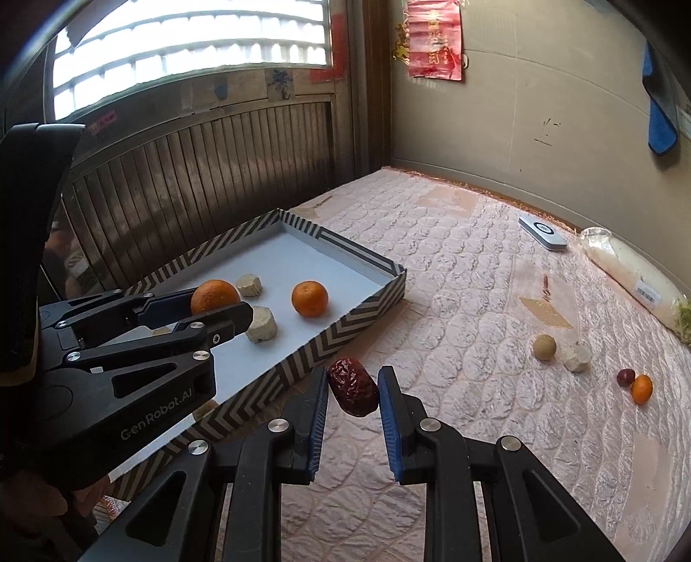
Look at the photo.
depth at the spot at pixel [351, 279]	28.9 cm
depth to the spot at pixel [230, 110]	34.9 cm
the spot at pixel [416, 119] observed depth	63.6 cm
